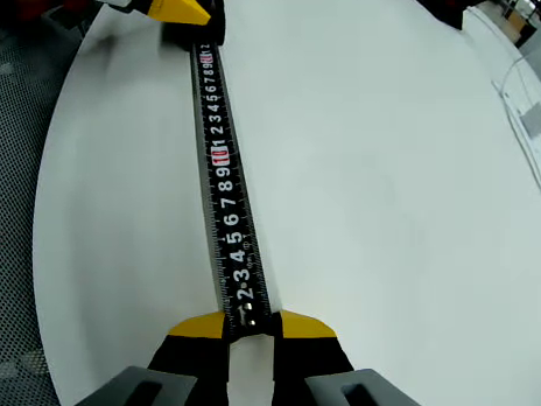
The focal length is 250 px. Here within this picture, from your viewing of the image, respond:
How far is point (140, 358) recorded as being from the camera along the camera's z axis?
0.374 feet

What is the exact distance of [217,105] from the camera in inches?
5.80

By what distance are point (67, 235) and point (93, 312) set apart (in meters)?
0.059

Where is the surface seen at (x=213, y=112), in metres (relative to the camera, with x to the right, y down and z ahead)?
(-0.035, -0.057, 0.145)

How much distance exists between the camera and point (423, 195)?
15.7 centimetres

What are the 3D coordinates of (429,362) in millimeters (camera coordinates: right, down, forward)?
(116, 114, 122)

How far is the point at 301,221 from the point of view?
0.146m

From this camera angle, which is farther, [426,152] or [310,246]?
[426,152]

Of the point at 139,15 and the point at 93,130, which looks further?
the point at 139,15

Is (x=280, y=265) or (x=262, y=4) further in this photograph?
(x=262, y=4)

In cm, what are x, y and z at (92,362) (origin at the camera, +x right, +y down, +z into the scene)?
(-11.6, 11.1, 10.8)

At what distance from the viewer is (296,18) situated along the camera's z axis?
0.207 m

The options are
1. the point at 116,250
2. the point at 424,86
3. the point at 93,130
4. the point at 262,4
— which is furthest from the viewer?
the point at 262,4

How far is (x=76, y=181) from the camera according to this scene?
143mm

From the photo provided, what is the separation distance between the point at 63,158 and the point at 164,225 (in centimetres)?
11.7

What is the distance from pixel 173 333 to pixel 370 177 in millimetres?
145

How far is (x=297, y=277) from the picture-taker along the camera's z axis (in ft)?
0.448

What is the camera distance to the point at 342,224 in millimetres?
147

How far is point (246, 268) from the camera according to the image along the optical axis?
0.371ft

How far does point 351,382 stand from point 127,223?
0.147m

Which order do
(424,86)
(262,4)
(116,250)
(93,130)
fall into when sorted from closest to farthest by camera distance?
(116,250)
(93,130)
(424,86)
(262,4)

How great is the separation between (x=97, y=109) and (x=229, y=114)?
0.413ft

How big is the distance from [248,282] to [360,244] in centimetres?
7.4
